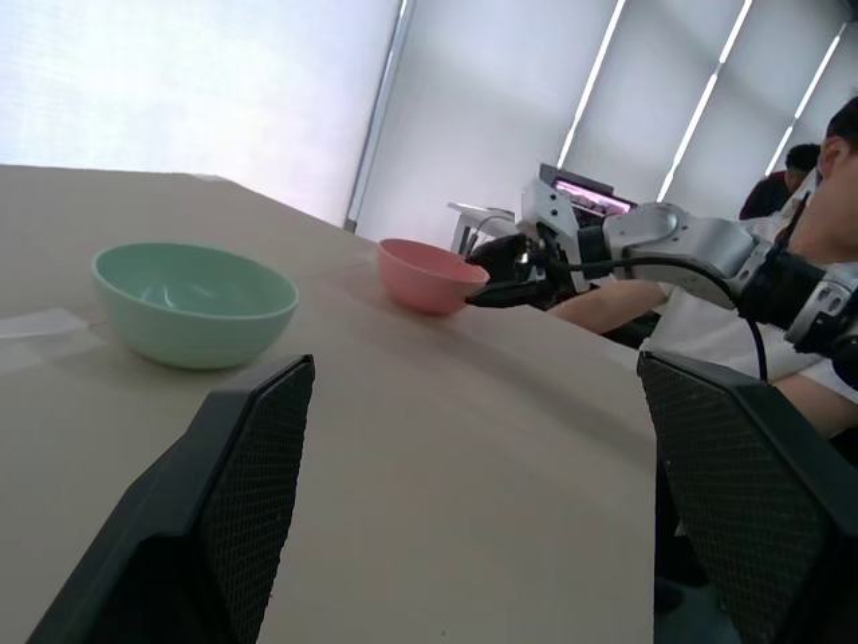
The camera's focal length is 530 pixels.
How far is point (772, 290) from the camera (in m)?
0.40
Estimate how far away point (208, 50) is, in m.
1.11
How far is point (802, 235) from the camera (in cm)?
81.0
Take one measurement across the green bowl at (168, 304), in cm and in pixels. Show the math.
Real size ≈ 12.2 cm
Edges: (98, 298), (291, 315)
Size in pixels = √((291 − 98)² + (315 − 298)²) = 194 px
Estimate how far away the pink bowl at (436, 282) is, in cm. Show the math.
Real size ≈ 10.7 cm
Edges: (378, 263), (470, 294)
Size in pixels = √((470 − 378)² + (294 − 263)²) = 97 px
Depth = focal length × real size / size in pixels = 530 × 10.7 / 97 = 58.5 cm
